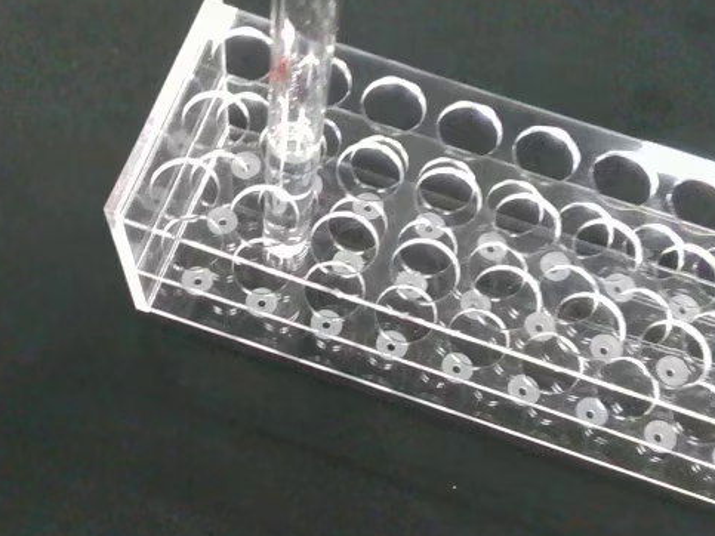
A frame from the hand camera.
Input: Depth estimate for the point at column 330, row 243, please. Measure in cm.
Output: 29 cm
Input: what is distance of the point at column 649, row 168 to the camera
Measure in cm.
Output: 28 cm
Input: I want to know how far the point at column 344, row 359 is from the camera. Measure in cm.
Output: 31 cm
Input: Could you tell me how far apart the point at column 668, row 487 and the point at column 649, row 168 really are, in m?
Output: 0.11 m
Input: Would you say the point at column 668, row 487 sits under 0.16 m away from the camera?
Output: No
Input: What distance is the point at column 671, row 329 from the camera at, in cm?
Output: 29 cm
